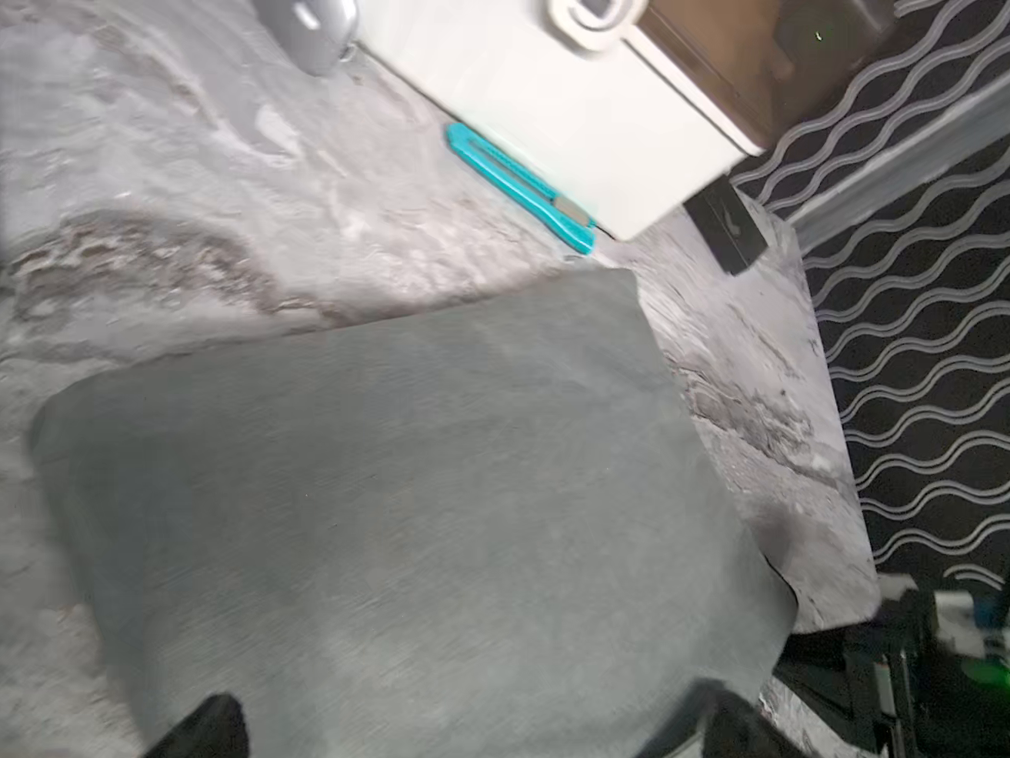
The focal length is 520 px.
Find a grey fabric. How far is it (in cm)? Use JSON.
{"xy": [408, 527], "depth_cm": 24.7}
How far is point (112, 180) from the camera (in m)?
0.255
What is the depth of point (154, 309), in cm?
24.8
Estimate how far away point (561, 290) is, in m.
0.362
